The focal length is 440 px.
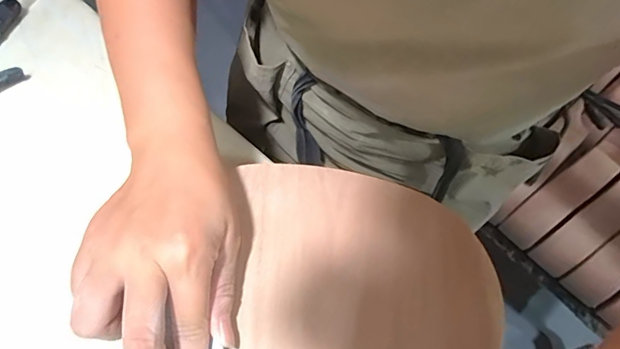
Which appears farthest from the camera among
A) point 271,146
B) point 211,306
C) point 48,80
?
point 271,146

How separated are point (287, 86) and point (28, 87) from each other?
0.255 m

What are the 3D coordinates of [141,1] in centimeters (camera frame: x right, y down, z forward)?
(-10.8, -11.0, 26.4)

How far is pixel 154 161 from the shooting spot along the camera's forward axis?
23.7 cm

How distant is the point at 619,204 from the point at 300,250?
87.6 centimetres

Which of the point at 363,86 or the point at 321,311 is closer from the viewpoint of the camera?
the point at 321,311

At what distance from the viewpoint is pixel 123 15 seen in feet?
0.866

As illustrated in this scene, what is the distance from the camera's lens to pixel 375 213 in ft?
0.966

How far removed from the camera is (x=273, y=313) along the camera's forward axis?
0.809 ft

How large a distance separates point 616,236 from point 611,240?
1.2 centimetres

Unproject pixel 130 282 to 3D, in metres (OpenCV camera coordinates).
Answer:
(-0.086, 0.051, 0.202)

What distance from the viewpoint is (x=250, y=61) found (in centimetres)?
40.7

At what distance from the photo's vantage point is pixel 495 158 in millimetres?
401

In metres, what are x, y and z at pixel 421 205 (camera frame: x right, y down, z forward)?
(0.073, 0.020, 0.308)

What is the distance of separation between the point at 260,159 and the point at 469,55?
236mm

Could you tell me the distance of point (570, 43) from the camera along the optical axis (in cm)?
18.2

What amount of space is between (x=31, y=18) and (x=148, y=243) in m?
0.388

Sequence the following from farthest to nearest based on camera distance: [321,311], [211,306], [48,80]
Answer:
[48,80] > [321,311] > [211,306]

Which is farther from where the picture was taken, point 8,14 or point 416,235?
point 8,14

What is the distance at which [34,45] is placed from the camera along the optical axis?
1.376 feet

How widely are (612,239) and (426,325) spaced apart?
0.850 metres

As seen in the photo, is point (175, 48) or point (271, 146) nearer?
point (175, 48)

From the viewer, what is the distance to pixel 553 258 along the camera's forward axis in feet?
3.282
